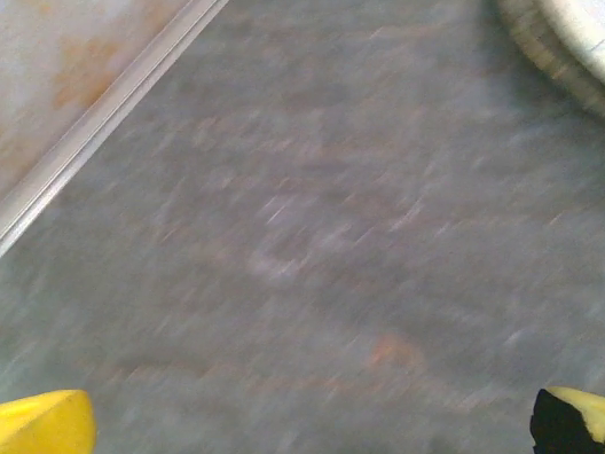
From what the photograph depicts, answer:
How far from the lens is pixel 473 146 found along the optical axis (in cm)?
20.6

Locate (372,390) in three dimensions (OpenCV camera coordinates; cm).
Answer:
(2.5, 5.8, 15.9)

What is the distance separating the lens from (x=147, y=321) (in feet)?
0.59

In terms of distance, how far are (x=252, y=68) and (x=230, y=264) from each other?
0.12 m

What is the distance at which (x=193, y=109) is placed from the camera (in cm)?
23.5

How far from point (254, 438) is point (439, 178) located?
131mm

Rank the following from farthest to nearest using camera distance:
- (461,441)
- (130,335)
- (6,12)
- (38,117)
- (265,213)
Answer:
(38,117) > (6,12) > (265,213) > (130,335) > (461,441)

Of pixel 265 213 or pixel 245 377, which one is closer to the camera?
pixel 245 377

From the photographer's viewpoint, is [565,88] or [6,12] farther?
[6,12]

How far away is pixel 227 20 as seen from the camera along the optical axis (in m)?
0.27

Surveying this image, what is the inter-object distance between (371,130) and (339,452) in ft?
0.46

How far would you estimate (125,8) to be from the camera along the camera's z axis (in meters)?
0.31

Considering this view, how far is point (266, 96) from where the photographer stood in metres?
0.23

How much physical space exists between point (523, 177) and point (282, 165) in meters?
0.11

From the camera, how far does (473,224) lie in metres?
0.19

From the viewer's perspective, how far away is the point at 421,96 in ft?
0.73

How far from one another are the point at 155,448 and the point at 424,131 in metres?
0.17

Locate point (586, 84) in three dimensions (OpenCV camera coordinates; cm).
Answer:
(11.7, -5.9, 18.7)

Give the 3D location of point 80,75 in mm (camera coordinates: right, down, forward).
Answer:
(-146, -100, 300)

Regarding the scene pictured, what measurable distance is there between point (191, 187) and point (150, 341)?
73 millimetres

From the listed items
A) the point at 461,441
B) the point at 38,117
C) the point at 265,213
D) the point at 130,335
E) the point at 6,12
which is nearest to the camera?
the point at 461,441

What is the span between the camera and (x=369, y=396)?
6.22 inches

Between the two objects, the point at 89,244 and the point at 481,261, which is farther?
the point at 89,244
